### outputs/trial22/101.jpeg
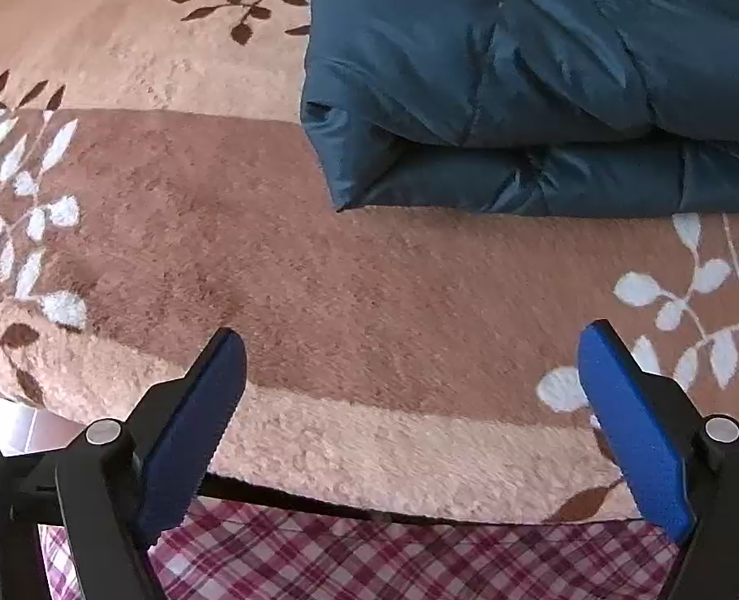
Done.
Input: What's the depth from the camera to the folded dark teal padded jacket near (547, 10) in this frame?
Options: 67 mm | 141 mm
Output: 141 mm
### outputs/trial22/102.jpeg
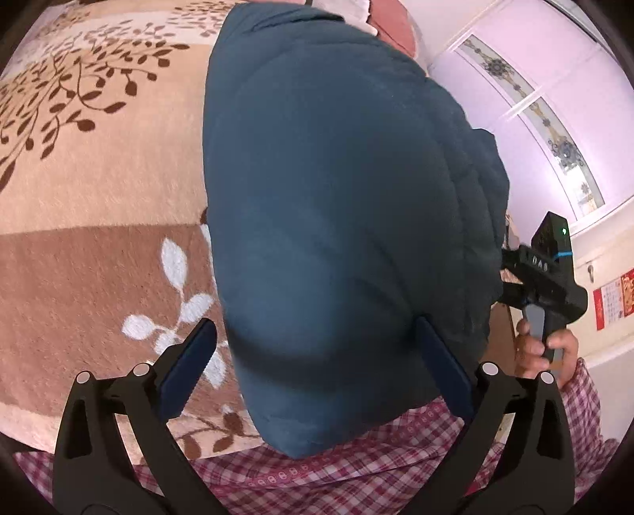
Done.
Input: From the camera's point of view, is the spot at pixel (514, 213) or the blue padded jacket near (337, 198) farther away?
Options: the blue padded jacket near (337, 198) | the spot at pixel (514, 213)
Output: the spot at pixel (514, 213)
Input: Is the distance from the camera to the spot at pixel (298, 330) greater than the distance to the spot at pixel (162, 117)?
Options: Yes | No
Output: No
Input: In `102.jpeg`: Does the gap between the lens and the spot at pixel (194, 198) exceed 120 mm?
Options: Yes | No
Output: Yes
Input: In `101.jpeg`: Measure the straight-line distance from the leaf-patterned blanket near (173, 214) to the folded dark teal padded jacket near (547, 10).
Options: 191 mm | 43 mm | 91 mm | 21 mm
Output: 191 mm
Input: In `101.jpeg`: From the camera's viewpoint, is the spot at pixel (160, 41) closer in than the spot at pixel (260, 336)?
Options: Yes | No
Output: No
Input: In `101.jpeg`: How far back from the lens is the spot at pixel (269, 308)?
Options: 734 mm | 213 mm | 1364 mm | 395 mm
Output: 213 mm
